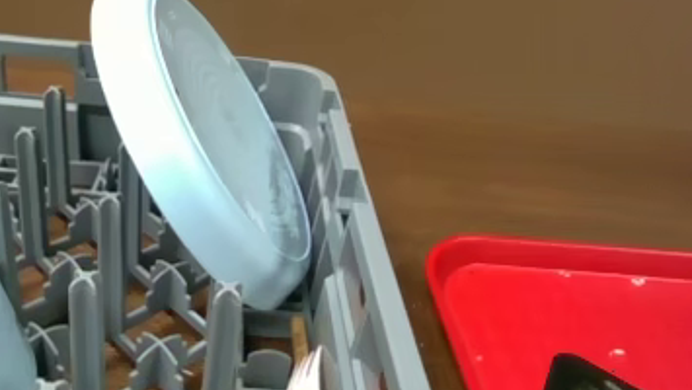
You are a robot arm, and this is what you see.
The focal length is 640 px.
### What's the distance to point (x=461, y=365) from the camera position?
Estimated at 13.8 in.

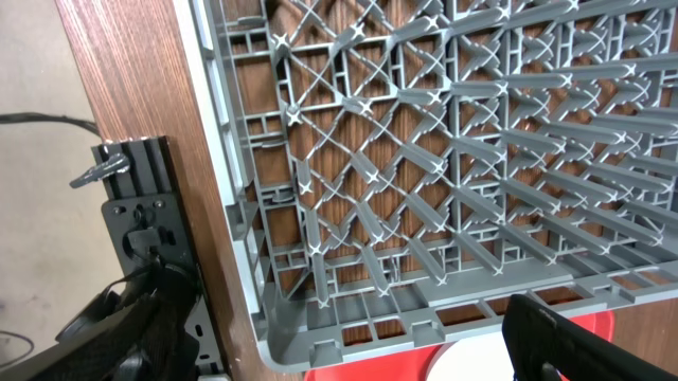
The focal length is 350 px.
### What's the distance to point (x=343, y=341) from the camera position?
Estimated at 13.0 in.

